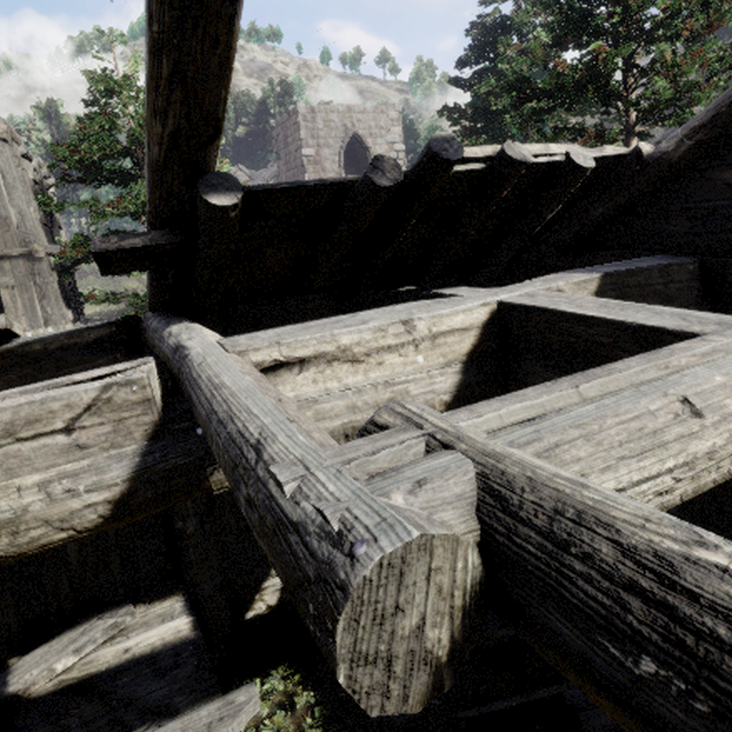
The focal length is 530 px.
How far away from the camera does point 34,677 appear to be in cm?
490

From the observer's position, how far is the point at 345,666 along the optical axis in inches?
45.6

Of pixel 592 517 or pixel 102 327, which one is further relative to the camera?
pixel 102 327

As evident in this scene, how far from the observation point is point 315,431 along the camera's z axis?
195cm

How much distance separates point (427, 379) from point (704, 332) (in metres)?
1.68

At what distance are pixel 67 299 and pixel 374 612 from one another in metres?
17.2

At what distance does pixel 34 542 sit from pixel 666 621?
9.71 feet

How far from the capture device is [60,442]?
9.25 feet

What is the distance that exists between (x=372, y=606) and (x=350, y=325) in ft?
7.95

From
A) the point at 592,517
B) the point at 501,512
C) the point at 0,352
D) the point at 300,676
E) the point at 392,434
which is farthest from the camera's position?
the point at 300,676

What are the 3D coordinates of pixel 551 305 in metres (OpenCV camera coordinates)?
(1.20, -0.40, 3.47)

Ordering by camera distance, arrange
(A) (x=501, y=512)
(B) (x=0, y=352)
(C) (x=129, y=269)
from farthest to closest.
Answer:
(B) (x=0, y=352)
(C) (x=129, y=269)
(A) (x=501, y=512)

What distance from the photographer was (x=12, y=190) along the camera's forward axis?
11.3 meters

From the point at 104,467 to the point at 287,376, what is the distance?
1132mm

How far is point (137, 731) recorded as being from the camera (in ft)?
14.6

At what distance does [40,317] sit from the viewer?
39.3ft

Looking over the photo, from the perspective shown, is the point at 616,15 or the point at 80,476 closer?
the point at 80,476

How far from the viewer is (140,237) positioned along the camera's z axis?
3.70 metres

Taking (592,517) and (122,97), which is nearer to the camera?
(592,517)

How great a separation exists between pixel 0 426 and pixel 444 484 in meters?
2.38

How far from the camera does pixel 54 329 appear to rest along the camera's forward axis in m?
5.10

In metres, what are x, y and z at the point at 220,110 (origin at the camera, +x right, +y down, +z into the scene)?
(-0.87, -1.54, 3.06)

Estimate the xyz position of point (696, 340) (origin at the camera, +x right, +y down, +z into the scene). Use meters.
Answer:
(1.43, -0.12, 2.34)
